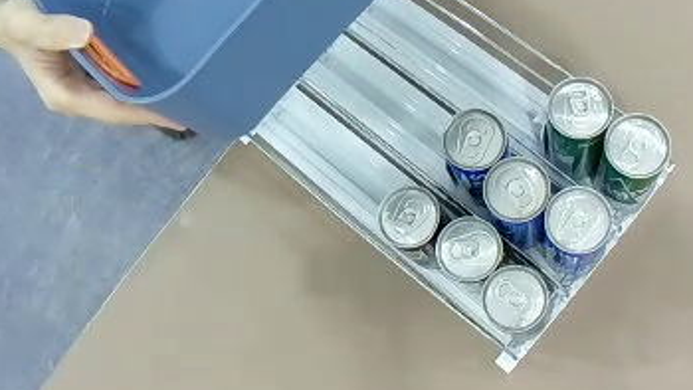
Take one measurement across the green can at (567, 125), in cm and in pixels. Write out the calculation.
Real size ≈ 4.5 cm
Endpoints: (547, 119), (602, 136)
Size in pixels = √((602 − 547)² + (136 − 119)²) = 58 px
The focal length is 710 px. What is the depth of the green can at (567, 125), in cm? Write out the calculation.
Depth = focal length × real size / size in pixels = 710 × 4.5 / 58 = 55.1 cm
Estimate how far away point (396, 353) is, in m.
0.669
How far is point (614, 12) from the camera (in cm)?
68.9
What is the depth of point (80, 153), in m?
1.873
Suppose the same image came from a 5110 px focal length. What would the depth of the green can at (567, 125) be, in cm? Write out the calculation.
Depth = focal length × real size / size in pixels = 5110 × 4.5 / 58 = 396.5 cm
